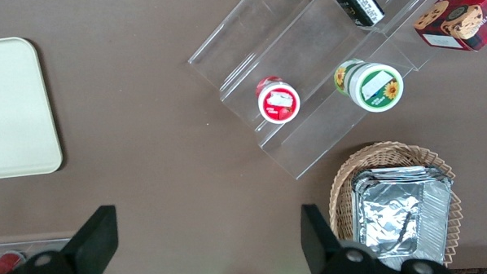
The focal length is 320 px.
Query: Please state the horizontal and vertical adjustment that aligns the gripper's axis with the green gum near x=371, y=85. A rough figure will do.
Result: Right 17 cm, then up 4 cm
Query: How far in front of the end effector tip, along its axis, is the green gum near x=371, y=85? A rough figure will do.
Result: About 20 cm
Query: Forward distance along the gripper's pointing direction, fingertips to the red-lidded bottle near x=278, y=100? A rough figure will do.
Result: About 27 cm
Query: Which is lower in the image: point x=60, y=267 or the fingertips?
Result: Point x=60, y=267
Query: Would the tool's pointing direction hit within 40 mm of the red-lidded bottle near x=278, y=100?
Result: Nope
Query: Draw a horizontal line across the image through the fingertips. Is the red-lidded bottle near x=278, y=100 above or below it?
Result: Above
